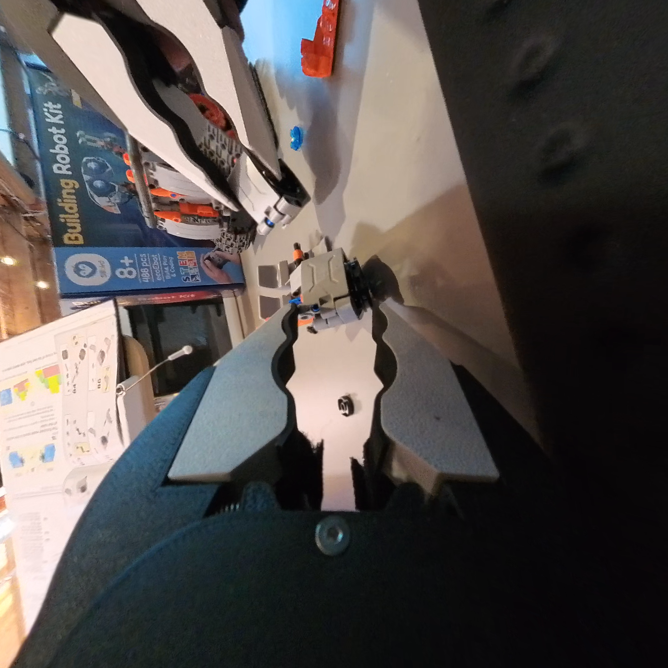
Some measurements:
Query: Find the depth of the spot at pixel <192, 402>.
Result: Estimated at 80 millimeters.
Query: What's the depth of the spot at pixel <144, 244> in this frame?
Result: It's about 399 millimeters away.
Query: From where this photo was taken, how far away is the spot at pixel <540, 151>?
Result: 70 millimeters from the camera.
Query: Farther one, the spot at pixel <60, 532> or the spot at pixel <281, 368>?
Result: I'd go with the spot at pixel <60, 532>.
